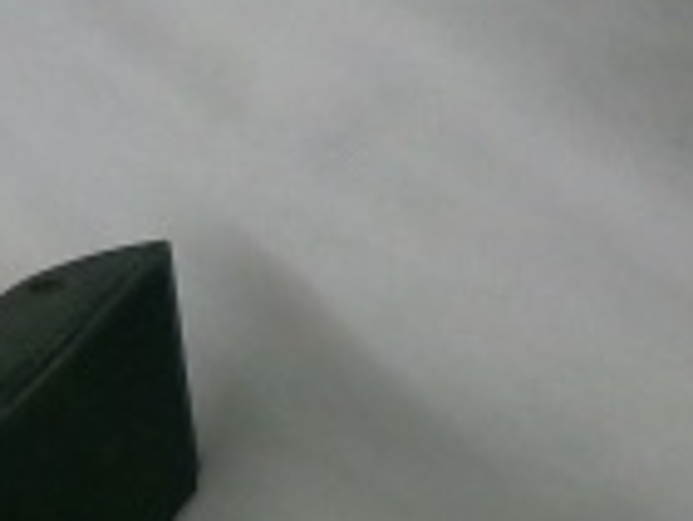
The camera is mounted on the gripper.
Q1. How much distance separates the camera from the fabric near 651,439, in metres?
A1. 0.084

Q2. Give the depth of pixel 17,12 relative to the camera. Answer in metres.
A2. 0.115

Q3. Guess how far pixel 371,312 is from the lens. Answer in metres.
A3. 0.093

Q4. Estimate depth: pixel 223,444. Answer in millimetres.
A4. 98

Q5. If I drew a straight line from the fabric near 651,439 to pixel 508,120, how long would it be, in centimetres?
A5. 3.3

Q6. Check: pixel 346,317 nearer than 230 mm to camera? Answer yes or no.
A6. Yes.

